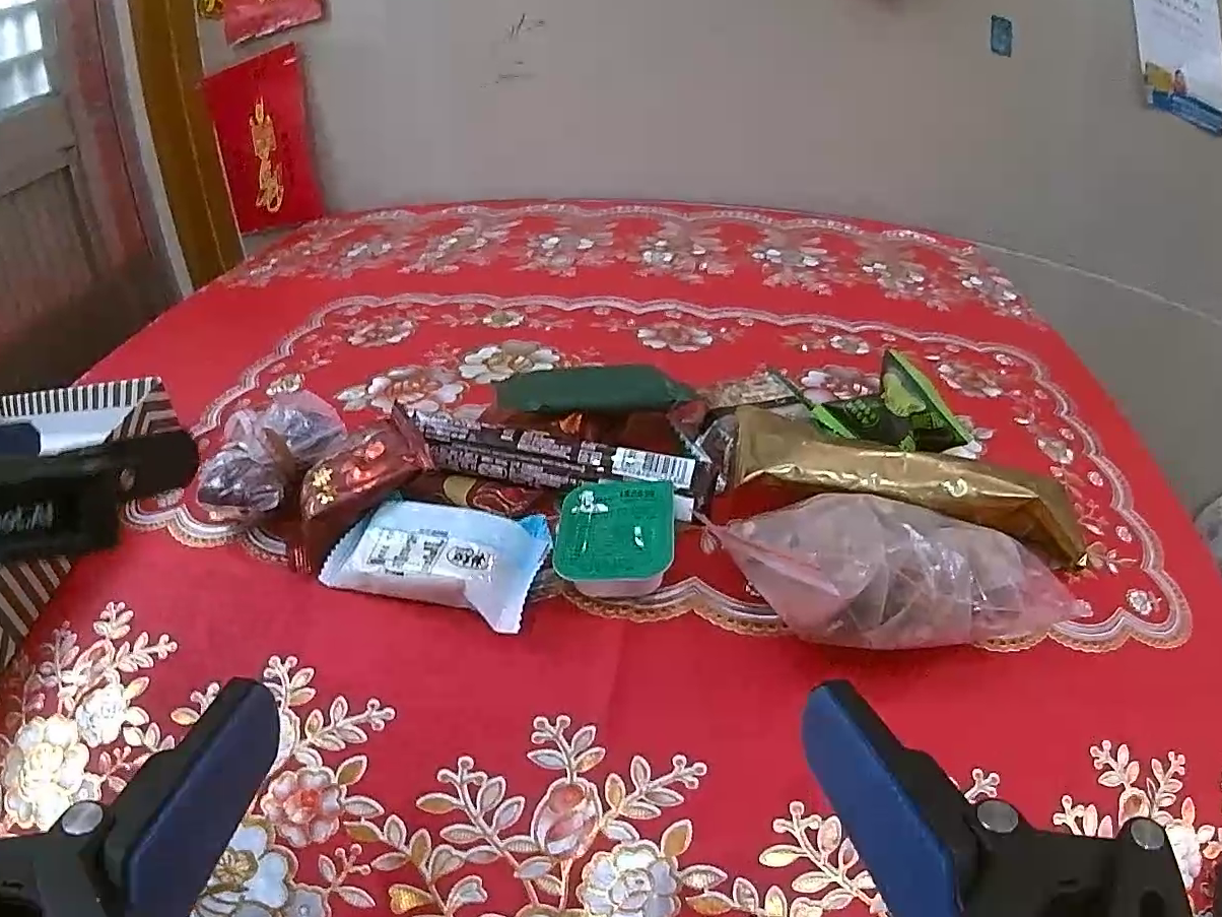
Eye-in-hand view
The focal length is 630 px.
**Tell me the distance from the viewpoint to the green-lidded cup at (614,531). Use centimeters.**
Its depth is about 23.0 centimeters.

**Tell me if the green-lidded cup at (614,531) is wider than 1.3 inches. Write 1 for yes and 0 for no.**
1

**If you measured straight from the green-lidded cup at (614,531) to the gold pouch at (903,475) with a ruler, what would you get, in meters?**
Approximately 0.123 meters.

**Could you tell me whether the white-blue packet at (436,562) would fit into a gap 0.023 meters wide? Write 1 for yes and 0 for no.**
0

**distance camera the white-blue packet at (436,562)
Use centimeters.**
22.2 centimeters, roughly.

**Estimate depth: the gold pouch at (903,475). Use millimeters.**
About 224 millimeters.

